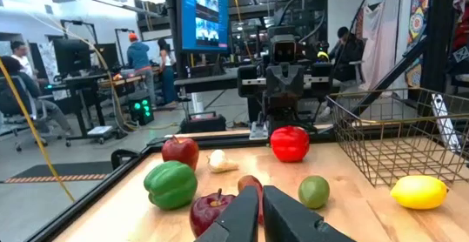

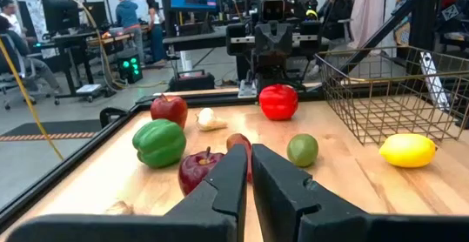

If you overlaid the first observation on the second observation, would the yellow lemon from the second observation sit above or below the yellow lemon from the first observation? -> Above.
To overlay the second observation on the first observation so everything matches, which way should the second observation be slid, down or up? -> Down.
